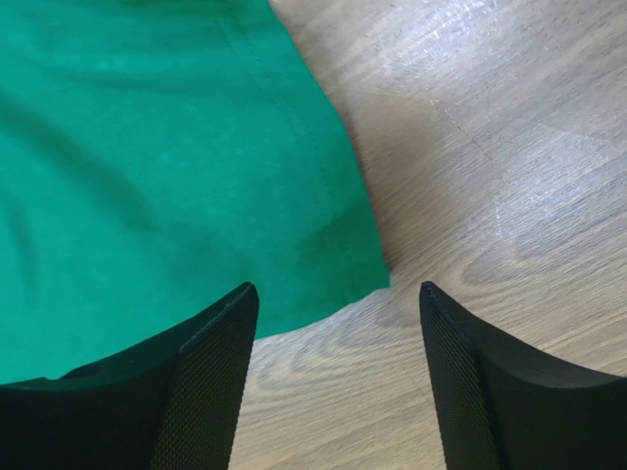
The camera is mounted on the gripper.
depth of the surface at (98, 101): 18cm.
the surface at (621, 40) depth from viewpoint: 14cm.
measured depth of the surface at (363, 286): 18cm.
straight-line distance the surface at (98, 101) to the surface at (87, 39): 2cm.
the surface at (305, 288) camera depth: 19cm.
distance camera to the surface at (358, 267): 18cm.
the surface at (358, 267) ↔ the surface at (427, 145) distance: 6cm.
